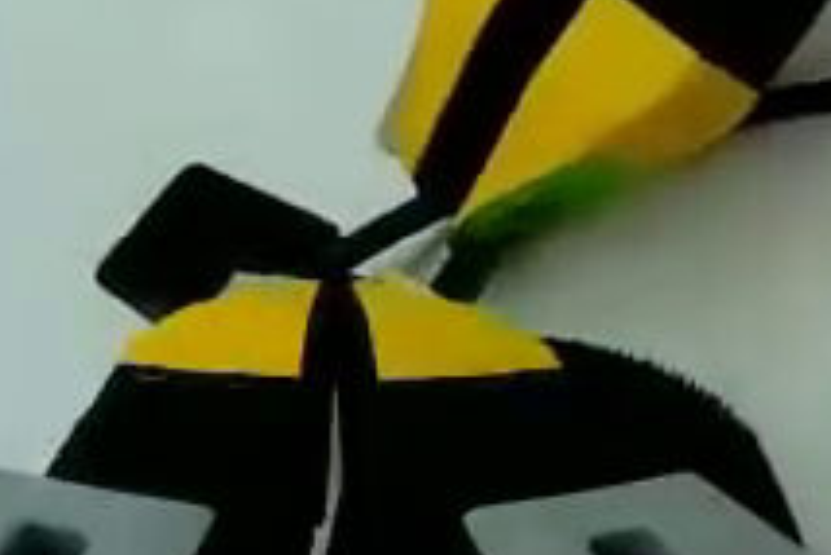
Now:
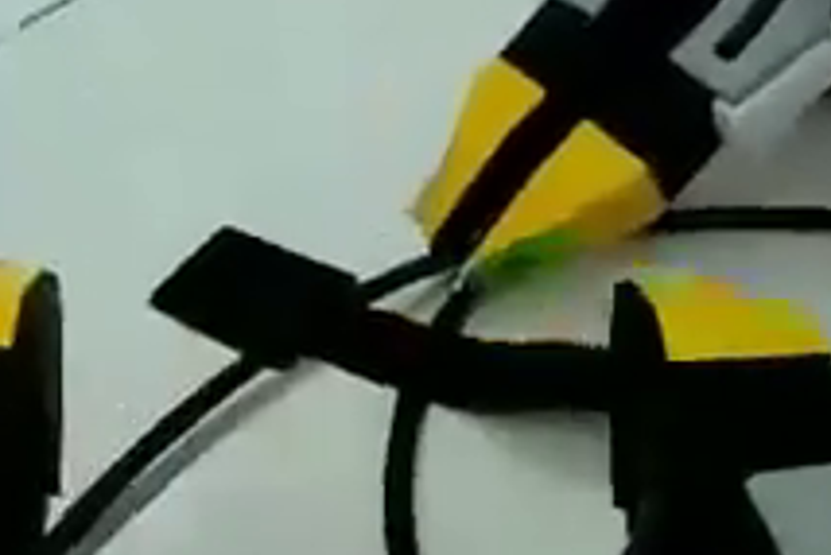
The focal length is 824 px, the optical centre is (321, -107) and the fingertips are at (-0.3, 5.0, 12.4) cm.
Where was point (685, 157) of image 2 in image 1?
[785, 12]
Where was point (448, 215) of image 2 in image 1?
[428, 141]
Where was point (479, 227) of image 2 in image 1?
[472, 157]
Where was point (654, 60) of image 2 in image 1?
out of view
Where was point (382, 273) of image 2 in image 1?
[367, 224]
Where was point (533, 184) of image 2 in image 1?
[534, 89]
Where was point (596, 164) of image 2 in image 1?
[621, 53]
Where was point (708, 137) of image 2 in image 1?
out of view
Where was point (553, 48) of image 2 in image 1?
out of view
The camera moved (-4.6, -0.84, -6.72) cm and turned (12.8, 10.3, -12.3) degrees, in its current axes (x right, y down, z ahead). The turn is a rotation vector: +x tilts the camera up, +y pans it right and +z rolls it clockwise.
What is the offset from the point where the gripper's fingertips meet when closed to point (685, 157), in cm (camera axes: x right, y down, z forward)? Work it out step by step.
Match in image 1: (785, 12)
Lens distortion: too large to triangulate
Depth by eye ~ 16.1 cm
Right of the camera ~ 7.9 cm
Down from the camera ~ 5.8 cm
Offset = (right, down, depth) - fingertips = (7.9, 5.8, 16.1) - (-0.3, 5.0, 12.4) = (8.2, 0.8, 3.7) cm
Would the fingertips close on that exact spot? no
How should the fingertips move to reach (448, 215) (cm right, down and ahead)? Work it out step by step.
Match in image 1: (428, 141)
Lens distortion: large, but it has little effect on this depth
Without the rotation = (428, 141) rotated by (-12.8, -10.3, 12.3) degrees = (201, 362)
Disparity in x = 201 - 448 = -247 px
Pixels from centre = 201 - 321 = -120 px
Depth = (focal length * move right - pixels from centre * move ahead) / disparity = (824 * (-4.6) - (-120) * (-6.72)) / (-247) = (-3790.4 - 806.4) / (-247) = -4596.8 / (-247) = 18.6 cm
Right of the camera ~ 3.0 cm
Down from the camera ~ 7.8 cm
Offset = (right, down, depth) - fingertips = (3.0, 7.8, 18.6) - (-0.3, 5.0, 12.4) = (3.3, 2.8, 6.2) cm
Would the fingertips close on that exact spot? no
